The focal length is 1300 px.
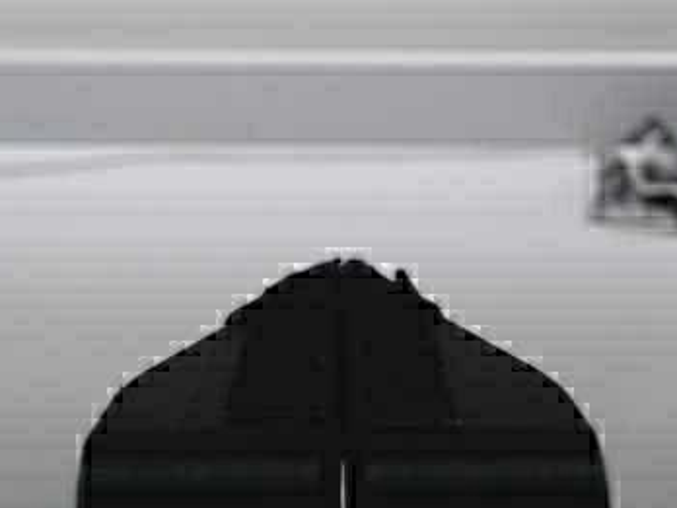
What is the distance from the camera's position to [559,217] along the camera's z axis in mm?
1129

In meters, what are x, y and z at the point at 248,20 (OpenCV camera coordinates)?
(-0.086, -0.220, 1.213)

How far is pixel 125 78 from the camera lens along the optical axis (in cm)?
122.6

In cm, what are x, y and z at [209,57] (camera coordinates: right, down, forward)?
(-12.3, -18.6, 121.7)

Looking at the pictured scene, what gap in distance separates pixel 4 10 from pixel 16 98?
0.083 meters

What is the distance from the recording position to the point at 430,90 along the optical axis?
1220mm

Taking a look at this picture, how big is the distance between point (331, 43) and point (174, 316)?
359 millimetres

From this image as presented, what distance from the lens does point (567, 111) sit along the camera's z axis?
122.7 cm

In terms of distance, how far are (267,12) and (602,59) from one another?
31.8cm

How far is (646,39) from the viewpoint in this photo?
120.6 cm

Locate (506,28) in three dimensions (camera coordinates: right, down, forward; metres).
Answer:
(0.158, -0.213, 1.207)

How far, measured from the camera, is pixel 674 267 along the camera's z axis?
1048 millimetres

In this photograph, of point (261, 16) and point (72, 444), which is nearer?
point (72, 444)

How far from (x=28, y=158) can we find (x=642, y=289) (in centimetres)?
59.8

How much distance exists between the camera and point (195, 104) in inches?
48.60

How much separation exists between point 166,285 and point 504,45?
41.3 cm

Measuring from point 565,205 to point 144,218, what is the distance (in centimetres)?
37.3

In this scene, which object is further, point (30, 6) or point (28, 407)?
point (30, 6)

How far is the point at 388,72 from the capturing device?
3.978 feet

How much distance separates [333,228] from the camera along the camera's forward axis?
3.653 ft

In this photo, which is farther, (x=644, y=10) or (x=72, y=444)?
(x=644, y=10)
